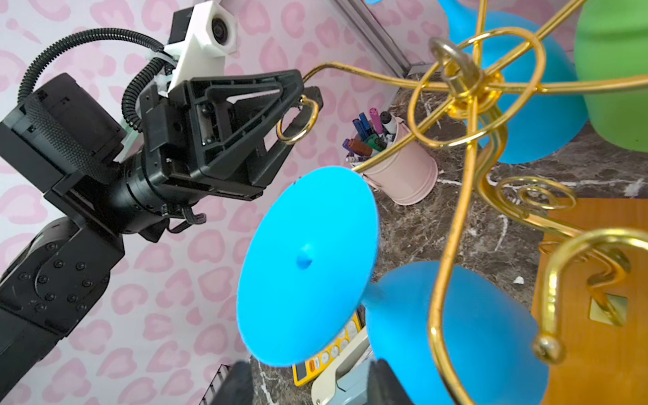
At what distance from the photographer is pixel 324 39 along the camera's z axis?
2.205ft

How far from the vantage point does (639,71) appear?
0.183 meters

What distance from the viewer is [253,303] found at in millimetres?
142

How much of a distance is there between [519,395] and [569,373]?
191 mm

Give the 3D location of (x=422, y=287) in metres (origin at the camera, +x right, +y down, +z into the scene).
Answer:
(0.050, 0.040, 0.180)

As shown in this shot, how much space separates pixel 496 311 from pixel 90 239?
0.274m

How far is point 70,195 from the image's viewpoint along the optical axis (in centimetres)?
24.7

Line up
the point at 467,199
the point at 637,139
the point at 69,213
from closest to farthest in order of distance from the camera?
the point at 467,199
the point at 637,139
the point at 69,213

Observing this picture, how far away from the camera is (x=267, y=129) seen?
0.216 meters

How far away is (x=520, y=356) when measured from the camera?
0.614ft

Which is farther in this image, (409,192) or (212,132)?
(409,192)

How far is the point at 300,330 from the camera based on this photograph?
0.117 m

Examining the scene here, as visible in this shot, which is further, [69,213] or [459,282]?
[69,213]

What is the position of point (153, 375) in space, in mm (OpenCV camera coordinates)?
(-337, 315, 661)

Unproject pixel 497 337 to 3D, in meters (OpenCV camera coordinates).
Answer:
(0.087, 0.063, 0.179)

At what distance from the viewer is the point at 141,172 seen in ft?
0.787

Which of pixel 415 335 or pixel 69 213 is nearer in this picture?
pixel 415 335

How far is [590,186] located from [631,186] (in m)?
0.033

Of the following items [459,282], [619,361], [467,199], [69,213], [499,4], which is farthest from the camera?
[499,4]

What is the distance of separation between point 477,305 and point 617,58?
0.472ft

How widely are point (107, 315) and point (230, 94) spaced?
0.551m

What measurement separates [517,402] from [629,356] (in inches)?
7.72

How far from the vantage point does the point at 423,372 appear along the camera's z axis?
0.170m
